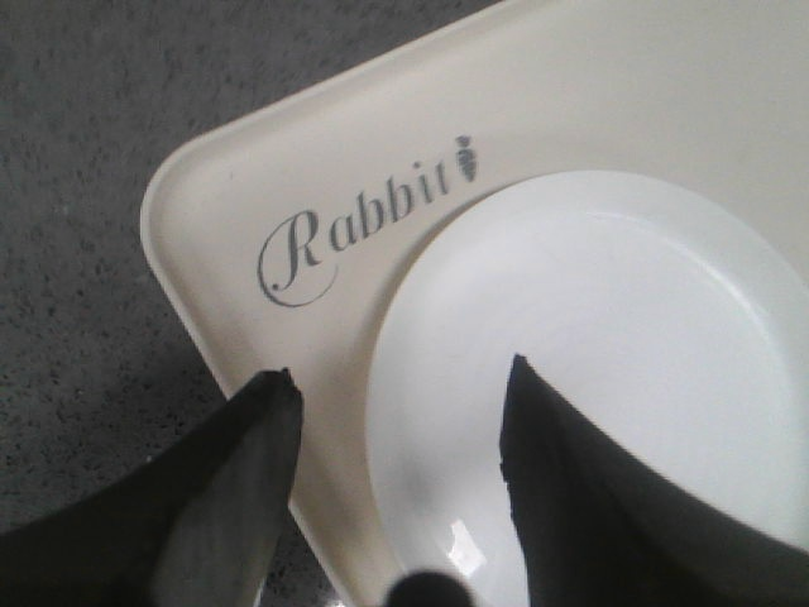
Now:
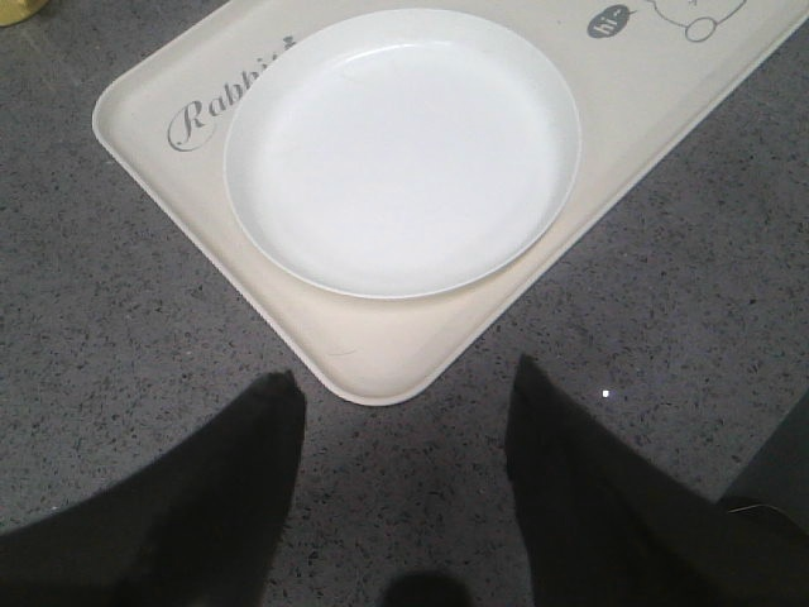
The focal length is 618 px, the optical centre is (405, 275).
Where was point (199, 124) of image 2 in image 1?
[310, 259]
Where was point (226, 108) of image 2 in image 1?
[358, 240]
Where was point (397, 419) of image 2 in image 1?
out of view
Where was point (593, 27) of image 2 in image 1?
out of view
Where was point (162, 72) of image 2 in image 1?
[262, 138]
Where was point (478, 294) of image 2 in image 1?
out of view
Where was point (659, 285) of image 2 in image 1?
out of view
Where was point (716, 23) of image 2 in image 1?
out of view
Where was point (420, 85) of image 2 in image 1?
[644, 301]
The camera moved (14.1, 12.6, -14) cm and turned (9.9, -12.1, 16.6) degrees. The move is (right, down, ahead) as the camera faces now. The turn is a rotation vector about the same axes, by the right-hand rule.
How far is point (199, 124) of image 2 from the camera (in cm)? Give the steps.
Match in image 1: (310, 259)
Lens distortion: small
Without the rotation = (310, 259) rotated by (-9.9, 12.1, -16.6) degrees = (454, 374)
Shift in x = 454 - 199 = 255 px
Pixels from centre = 454 - 405 = 49 px
Depth = (focal length × move right - pixels from centre × move ahead) / shift = (618 × 14.1 - 49 × (-14)) / 255 = (8713.8 - (-686)) / 255 = 9399.8 / 255 = 36.9 cm
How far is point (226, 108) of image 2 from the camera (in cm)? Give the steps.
Match in image 1: (358, 240)
Lens distortion: small
Without the rotation = (358, 240) rotated by (-9.9, 12.1, -16.6) degrees = (495, 342)
Shift in x = 495 - 226 = 269 px
Pixels from centre = 495 - 405 = 90 px
Depth = (focal length × move right - pixels from centre × move ahead) / shift = (618 × 14.1 - 90 × (-14)) / 269 = (8713.8 - (-1260)) / 269 = 9973.8 / 269 = 37.1 cm
